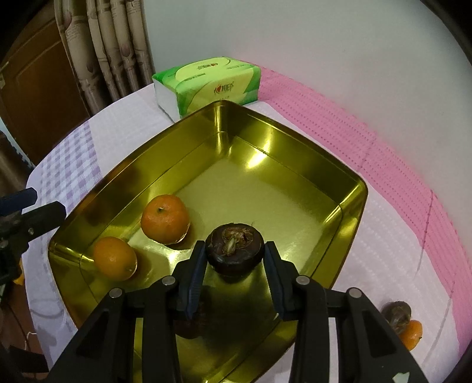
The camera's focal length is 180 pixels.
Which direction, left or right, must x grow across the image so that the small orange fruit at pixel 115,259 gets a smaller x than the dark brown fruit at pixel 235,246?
right
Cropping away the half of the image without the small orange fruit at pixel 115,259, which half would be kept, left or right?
left
